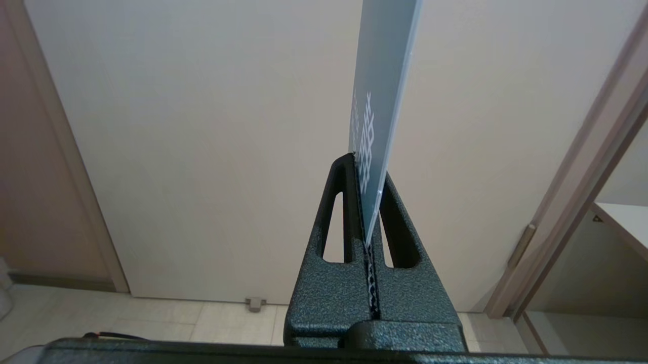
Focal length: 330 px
Prompt: Which is farther from the spot the photo was taken from, the spot at pixel [227, 117] or the small door stop @ [255, 303]?
Options: the spot at pixel [227, 117] | the small door stop @ [255, 303]
Response: the small door stop @ [255, 303]

Prompt: Which is closest to the camera between the spot at pixel [447, 197] and the spot at pixel [122, 70]?
Options: the spot at pixel [447, 197] | the spot at pixel [122, 70]
Response: the spot at pixel [122, 70]

Prompt: Kindly provide the distance between the small door stop @ [255, 303] and the spot at pixel [610, 292].
Options: 133 centimetres | 213 centimetres | 83 centimetres
Response: 83 centimetres

Prompt: Depth reading at the spot at pixel [610, 292]?
Options: 50 centimetres | 74 centimetres | 112 centimetres
Response: 74 centimetres

